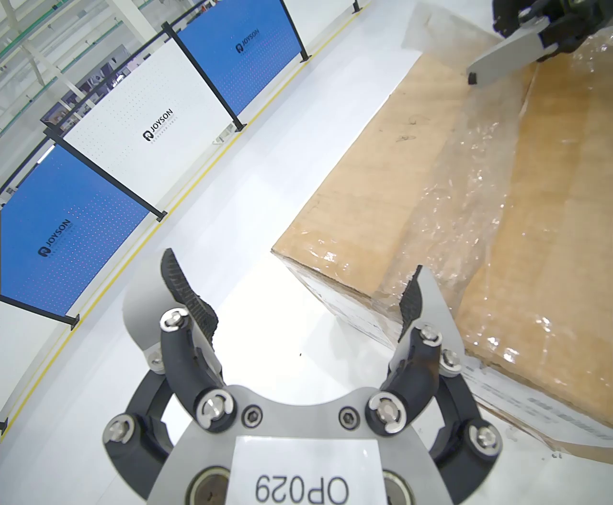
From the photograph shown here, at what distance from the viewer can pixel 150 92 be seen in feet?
6.905

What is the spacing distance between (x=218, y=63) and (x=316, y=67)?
1.144 metres

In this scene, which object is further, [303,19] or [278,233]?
[303,19]

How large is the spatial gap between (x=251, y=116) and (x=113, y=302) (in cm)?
260.1

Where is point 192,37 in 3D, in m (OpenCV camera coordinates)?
(-1.048, -2.212, 2.142)

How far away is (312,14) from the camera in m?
2.811

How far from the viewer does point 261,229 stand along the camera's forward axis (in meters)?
1.580

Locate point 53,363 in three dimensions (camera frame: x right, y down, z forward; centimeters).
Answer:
(-241.7, 104.3, 207.0)

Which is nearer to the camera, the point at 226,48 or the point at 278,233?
the point at 278,233

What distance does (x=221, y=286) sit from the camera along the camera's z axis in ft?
4.839

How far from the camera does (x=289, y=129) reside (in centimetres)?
216.6

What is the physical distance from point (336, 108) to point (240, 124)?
4.502 ft

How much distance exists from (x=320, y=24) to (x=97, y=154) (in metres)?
3.242

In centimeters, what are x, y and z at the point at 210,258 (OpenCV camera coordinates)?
(-64.0, 0.1, 168.6)

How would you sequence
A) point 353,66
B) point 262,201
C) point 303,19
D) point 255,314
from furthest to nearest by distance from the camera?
point 303,19
point 353,66
point 262,201
point 255,314

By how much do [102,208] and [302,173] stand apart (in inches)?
78.87

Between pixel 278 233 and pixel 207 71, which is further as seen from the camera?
pixel 207 71

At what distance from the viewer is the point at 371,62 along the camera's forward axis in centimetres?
208.6

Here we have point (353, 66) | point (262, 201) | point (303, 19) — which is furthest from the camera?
point (303, 19)

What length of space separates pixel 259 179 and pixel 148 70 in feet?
5.058

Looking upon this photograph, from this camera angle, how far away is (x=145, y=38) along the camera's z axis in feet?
6.660

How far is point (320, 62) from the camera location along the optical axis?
2.683 metres

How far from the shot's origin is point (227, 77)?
2.522 metres
